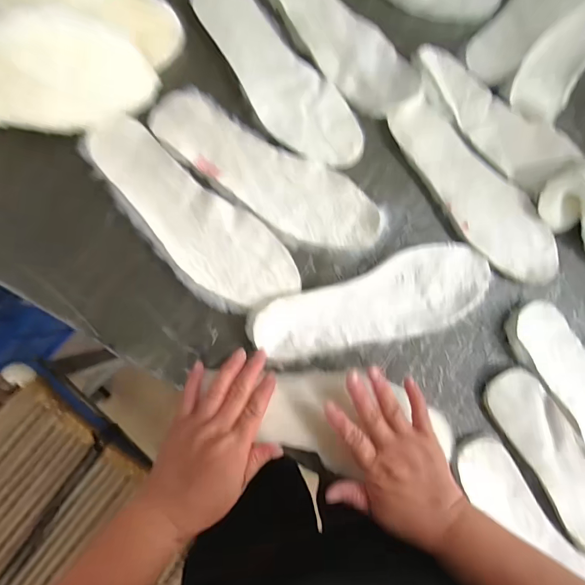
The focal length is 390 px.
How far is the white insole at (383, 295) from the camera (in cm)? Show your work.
Opposite edges: (247, 333), (490, 272)
Physical size: about 28.0 cm
Apparent size = sqrt((490 - 247)^2 + (333 - 272)^2) = 251 px
Depth = focal length * physical size / apparent size = 390 * 28.0 / 251 = 43.5 cm
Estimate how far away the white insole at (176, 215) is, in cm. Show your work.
Opposite edges: (95, 126), (269, 299)
Physical size: about 26.4 cm
Apparent size = sqrt((269 - 95)^2 + (299 - 126)^2) = 245 px
Depth = focal length * physical size / apparent size = 390 * 26.4 / 245 = 42.0 cm
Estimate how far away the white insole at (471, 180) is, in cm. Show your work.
Opposite edges: (391, 113), (555, 277)
Physical size: about 27.8 cm
Apparent size = sqrt((555 - 391)^2 + (277 - 113)^2) = 232 px
Depth = focal length * physical size / apparent size = 390 * 27.8 / 232 = 46.7 cm
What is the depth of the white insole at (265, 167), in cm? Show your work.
Opposite edges: (150, 111), (377, 243)
Physical size: about 29.7 cm
Apparent size = sqrt((377 - 150)^2 + (243 - 111)^2) = 263 px
Depth = focal length * physical size / apparent size = 390 * 29.7 / 263 = 44.0 cm
